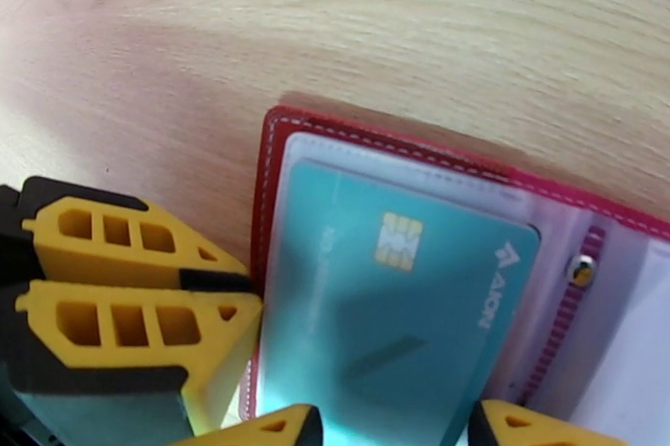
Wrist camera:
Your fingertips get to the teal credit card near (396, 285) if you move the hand 0.001 metres to the left, 0.032 metres up and 0.014 metres forward.
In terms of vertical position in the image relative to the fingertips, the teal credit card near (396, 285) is further up.
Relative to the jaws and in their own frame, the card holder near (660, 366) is 0.065 metres to the right, 0.015 metres up and 0.003 metres back.
